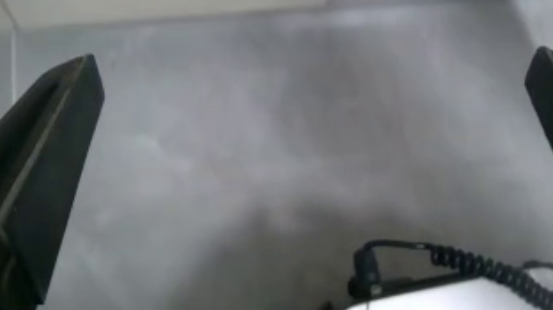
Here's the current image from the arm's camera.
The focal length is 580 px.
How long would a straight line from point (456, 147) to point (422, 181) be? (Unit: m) 0.080 metres
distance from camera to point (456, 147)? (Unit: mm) 892 millimetres
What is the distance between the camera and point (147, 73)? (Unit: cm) 83.9 centimetres
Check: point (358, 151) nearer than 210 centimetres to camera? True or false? true
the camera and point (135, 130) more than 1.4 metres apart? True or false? false
